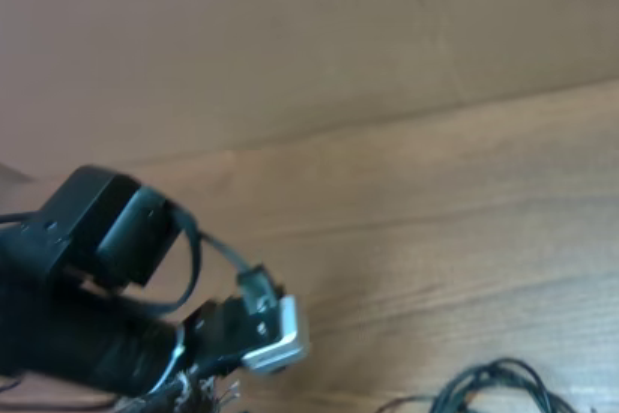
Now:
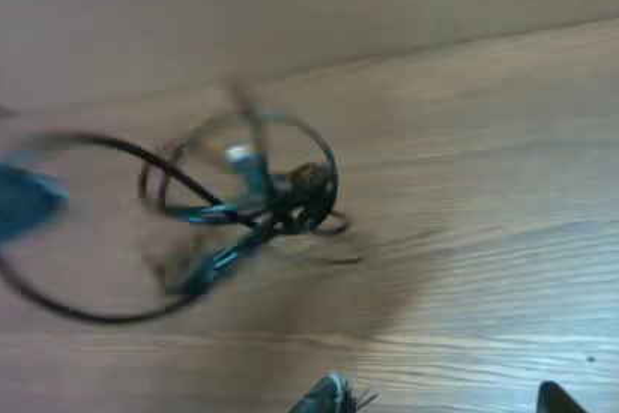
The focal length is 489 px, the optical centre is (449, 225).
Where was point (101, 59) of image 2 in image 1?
[117, 128]
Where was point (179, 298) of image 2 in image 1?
hidden
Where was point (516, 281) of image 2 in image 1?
[517, 335]
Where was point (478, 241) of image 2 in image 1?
[479, 295]
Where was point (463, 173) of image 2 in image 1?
[463, 230]
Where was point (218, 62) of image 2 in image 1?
[228, 128]
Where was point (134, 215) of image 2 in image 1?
hidden
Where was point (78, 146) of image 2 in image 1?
hidden
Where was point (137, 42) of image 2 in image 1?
[152, 112]
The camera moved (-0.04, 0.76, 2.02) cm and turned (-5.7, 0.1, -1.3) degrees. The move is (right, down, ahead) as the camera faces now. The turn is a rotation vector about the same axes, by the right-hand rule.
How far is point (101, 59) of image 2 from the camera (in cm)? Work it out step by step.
Match in image 1: (117, 128)
Lens distortion: small
Without the rotation = (117, 128) rotated by (5.7, -0.1, 1.3) degrees = (110, 68)
Shift in x = 110 - 101 = 9 px, too small to triangulate
Estimated depth ≈ 70.1 cm
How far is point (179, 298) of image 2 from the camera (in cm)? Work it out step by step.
Match in image 1: hidden, so can't triangulate
Estimated depth ≈ 63.1 cm
